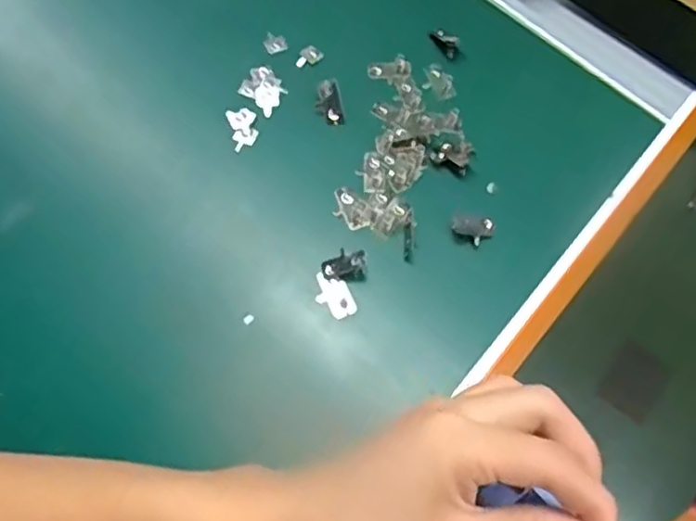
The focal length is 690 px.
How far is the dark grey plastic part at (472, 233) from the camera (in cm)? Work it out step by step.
Edges: (450, 228), (494, 228)
Physical span ≈ 2.6 cm
Apparent span = 494 - 450 = 44 px
Distance = focal length · physical span / apparent span = 690 · 2.6 / 44 = 40.8 cm
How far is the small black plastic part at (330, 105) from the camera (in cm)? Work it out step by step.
Edges: (324, 79), (333, 125)
Physical span ≈ 3.0 cm
Apparent span = √((333 - 324)² + (125 - 79)²) = 47 px
Distance = focal length · physical span / apparent span = 690 · 3.0 / 47 = 44.0 cm
